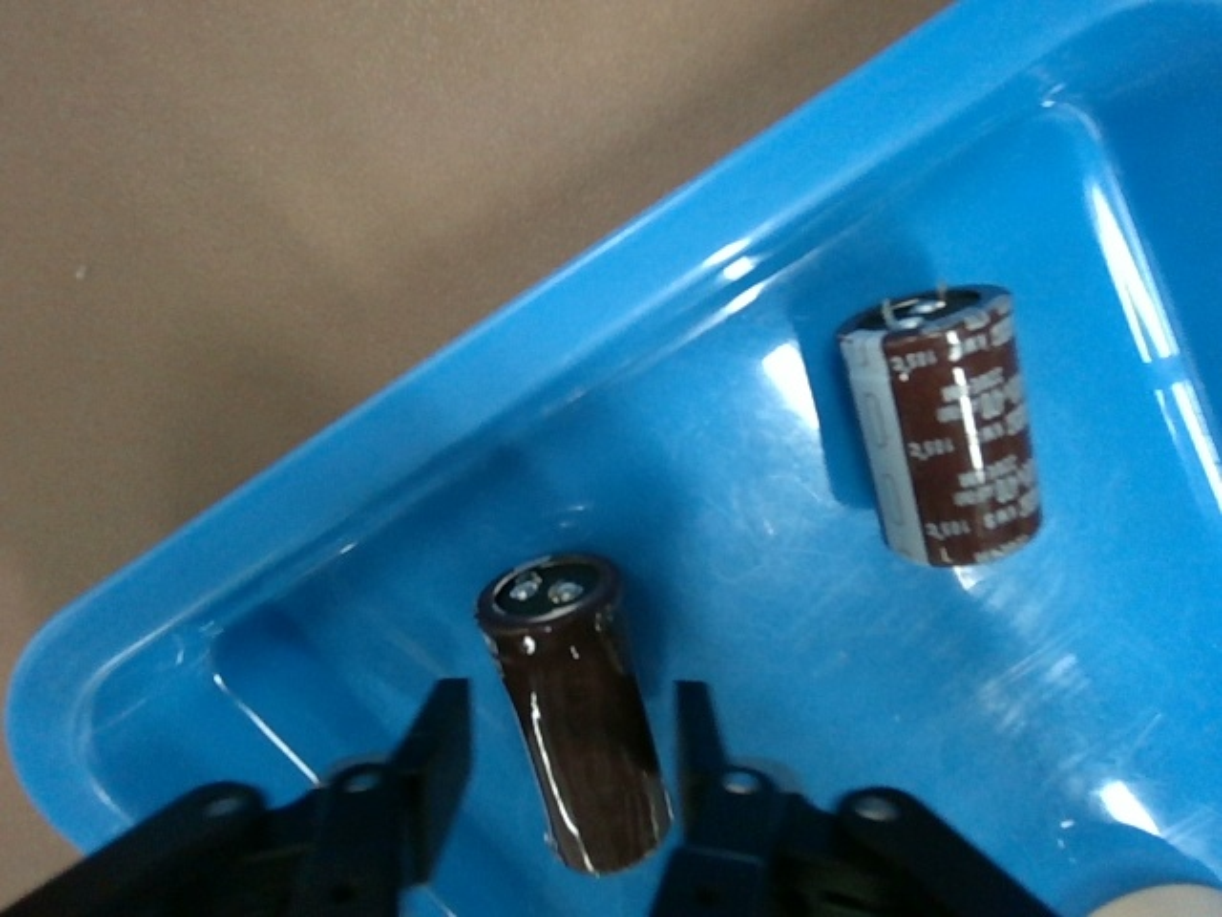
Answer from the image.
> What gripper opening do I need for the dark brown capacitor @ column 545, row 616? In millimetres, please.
That'd be about 23 millimetres.
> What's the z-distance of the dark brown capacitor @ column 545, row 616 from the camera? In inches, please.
It's about 5 inches away.
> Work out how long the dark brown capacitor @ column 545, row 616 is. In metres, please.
I'd put the dark brown capacitor @ column 545, row 616 at 0.06 metres.
